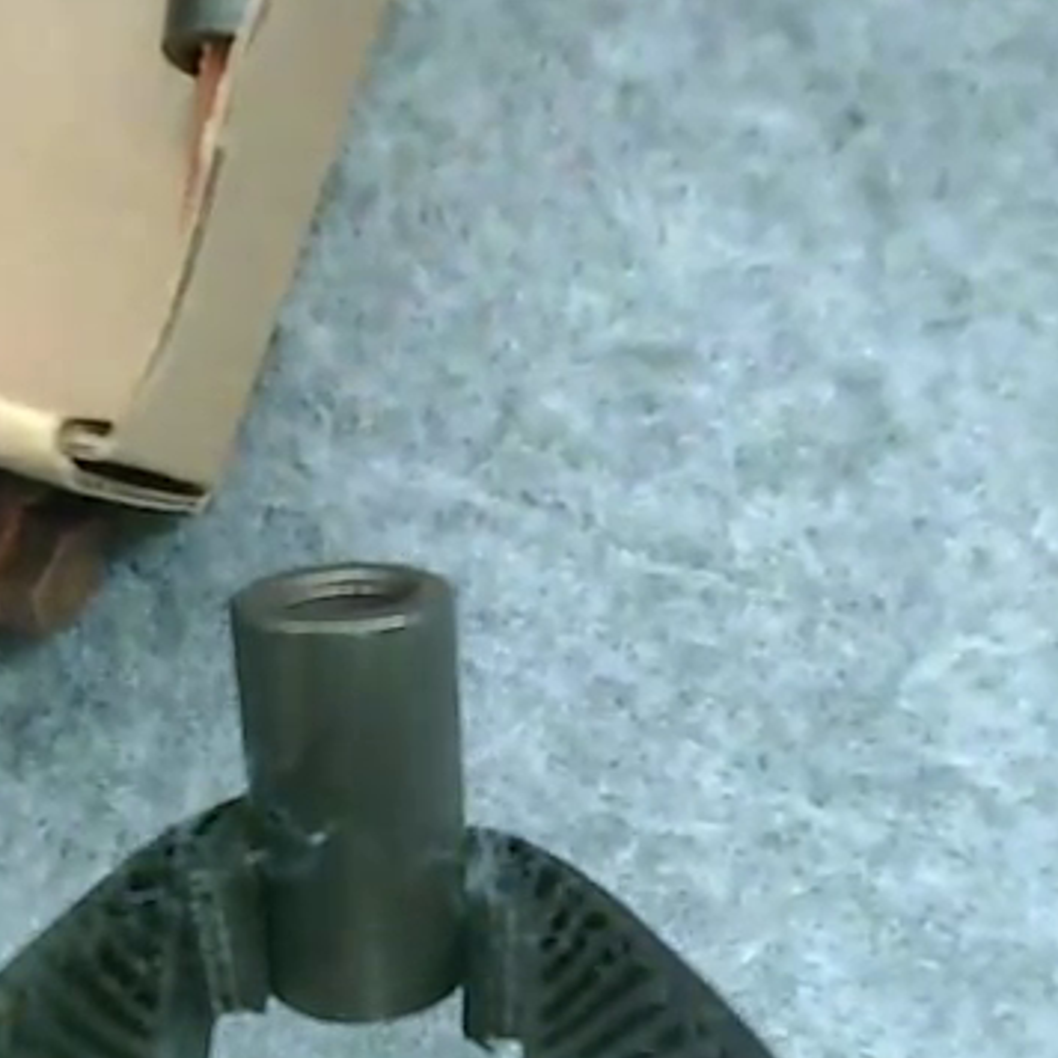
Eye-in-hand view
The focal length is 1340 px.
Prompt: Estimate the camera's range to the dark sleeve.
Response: 0.097 meters

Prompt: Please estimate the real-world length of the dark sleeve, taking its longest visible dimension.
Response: 0.036 meters

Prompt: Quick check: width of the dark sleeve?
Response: 0.016 meters

